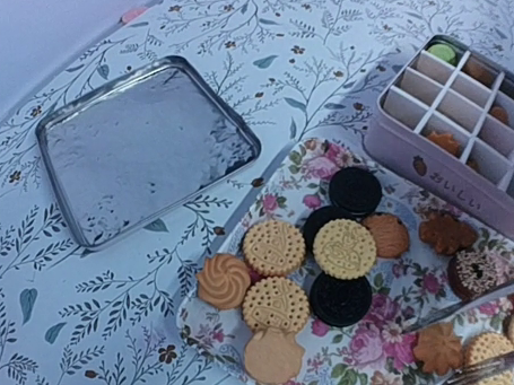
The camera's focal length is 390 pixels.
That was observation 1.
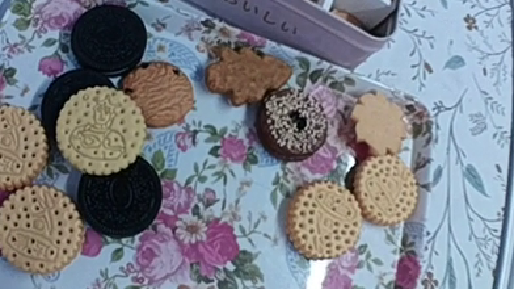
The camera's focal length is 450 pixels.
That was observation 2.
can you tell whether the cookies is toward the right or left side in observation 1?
right

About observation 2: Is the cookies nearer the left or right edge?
left

